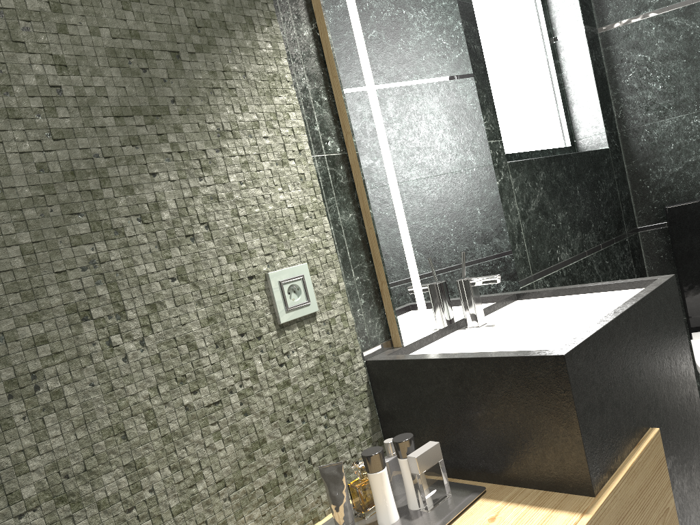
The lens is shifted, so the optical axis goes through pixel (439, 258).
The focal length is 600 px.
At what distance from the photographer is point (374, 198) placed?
5.61 feet

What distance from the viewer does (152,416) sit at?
120cm

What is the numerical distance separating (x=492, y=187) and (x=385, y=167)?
56 cm

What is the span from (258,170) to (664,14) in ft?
8.51

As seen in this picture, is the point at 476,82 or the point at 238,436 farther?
the point at 476,82

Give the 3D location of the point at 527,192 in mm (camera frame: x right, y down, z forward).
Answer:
(364, -272, 2475)

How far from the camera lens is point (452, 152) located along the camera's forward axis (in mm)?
2030

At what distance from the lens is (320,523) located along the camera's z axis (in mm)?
1467

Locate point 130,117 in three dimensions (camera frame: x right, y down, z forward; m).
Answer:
(-0.65, -0.29, 1.25)

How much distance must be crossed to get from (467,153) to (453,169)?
12 cm

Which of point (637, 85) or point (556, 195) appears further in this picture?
point (637, 85)

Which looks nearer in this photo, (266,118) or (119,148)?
(119,148)

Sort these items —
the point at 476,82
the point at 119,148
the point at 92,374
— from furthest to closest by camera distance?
the point at 476,82
the point at 119,148
the point at 92,374

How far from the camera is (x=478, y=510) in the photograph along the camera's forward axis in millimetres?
1356

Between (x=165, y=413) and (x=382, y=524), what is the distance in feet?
1.78

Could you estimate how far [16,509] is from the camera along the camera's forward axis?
101cm

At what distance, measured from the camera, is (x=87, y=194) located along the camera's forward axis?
116cm

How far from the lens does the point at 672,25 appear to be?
3164 mm

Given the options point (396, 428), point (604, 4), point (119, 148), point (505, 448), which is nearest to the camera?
point (119, 148)

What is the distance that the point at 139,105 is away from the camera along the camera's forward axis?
1262 mm

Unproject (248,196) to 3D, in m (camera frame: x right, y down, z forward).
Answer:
(-0.46, -0.15, 1.44)

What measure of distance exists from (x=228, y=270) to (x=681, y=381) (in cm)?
134

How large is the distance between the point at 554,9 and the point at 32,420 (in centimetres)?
304
